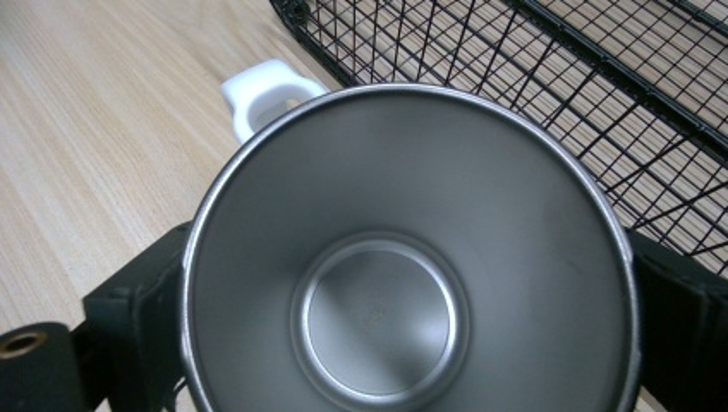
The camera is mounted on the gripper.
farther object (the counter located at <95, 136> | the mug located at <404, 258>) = The counter
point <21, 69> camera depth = 212 mm
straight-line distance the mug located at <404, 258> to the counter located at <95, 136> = 186 mm
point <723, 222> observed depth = 186 mm
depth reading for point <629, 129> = 204 mm
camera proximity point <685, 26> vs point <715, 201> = Point <715, 201>
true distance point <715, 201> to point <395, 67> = 179 mm
